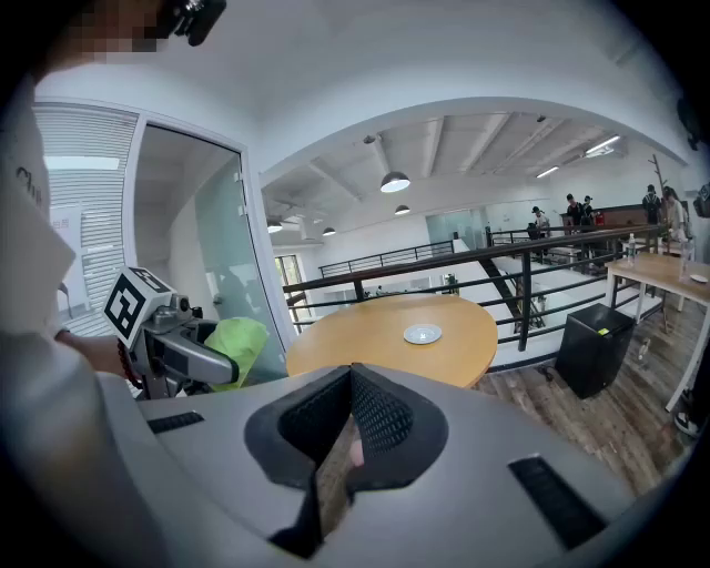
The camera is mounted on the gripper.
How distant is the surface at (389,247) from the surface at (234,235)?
632.3 centimetres
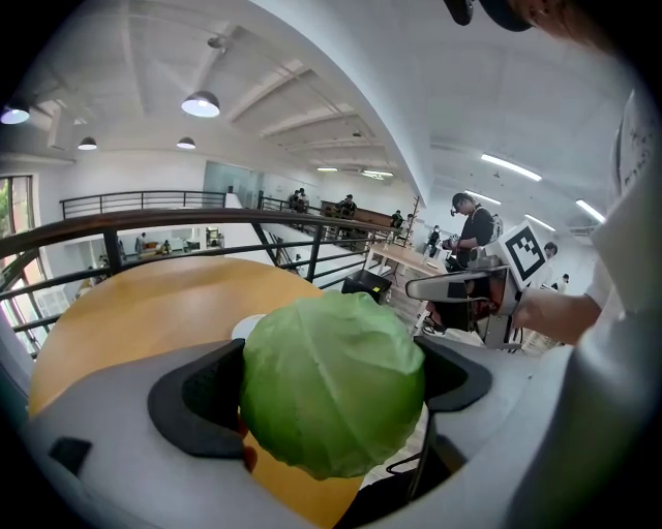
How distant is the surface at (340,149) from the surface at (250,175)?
404.1 centimetres
